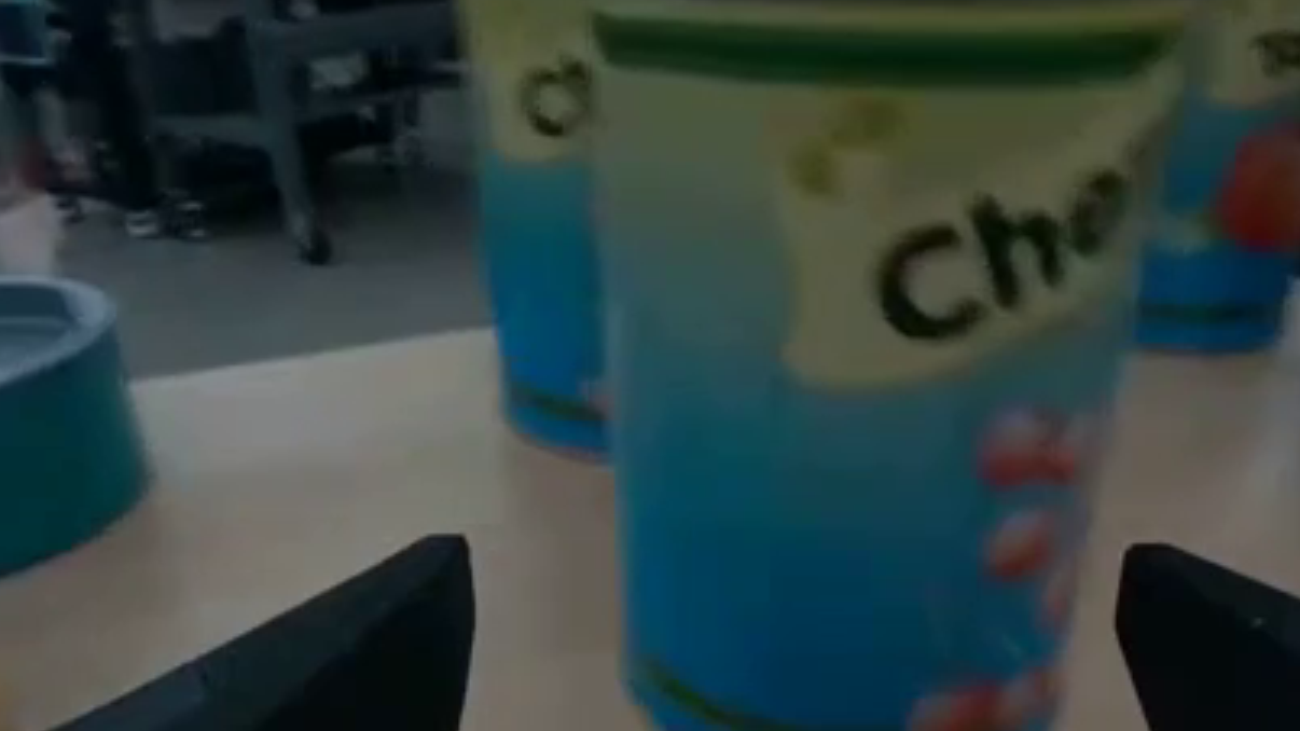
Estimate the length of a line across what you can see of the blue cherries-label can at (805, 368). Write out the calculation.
Physical size: about 5.6 cm
Edge pixels: (607, 366), (1121, 373)
Size in the image = sqrt((1121 - 607)^2 + (373 - 366)^2) = 514 px
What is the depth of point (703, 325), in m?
0.105
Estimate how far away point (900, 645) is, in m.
0.118
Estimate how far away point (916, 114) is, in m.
0.089
